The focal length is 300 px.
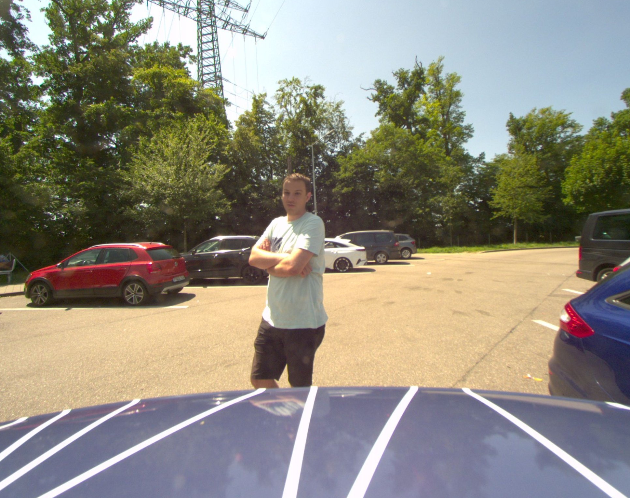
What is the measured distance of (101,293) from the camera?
6.91 metres

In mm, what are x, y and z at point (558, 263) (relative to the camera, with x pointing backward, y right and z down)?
(-14198, 11705, 665)

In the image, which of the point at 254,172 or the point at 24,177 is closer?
the point at 24,177

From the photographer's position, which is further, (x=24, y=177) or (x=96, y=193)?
(x=96, y=193)

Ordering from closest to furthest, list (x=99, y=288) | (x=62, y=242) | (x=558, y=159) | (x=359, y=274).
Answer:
(x=99, y=288)
(x=359, y=274)
(x=62, y=242)
(x=558, y=159)

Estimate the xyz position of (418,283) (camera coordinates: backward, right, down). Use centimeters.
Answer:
(-960, 335, 111)

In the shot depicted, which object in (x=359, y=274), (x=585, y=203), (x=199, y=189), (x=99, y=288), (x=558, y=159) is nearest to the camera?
(x=99, y=288)

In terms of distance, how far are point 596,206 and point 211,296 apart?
31947 millimetres

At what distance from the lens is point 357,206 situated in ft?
86.3

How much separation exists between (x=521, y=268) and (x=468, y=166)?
27.8 metres

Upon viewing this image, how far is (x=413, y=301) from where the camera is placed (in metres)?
7.27

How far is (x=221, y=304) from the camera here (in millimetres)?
7529

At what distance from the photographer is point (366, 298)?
7699 mm

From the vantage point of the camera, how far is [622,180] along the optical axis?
75.8 ft

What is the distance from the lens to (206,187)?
1637 cm

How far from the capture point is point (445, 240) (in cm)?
3325

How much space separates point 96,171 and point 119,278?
17.7 metres

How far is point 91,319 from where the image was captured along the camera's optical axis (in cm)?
649

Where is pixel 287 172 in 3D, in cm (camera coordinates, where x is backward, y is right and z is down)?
(-2839, -261, -744)

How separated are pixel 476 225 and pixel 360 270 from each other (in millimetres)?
27672

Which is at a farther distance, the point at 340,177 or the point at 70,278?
the point at 340,177

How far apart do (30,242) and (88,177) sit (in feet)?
17.7

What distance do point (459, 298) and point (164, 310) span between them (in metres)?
7.18
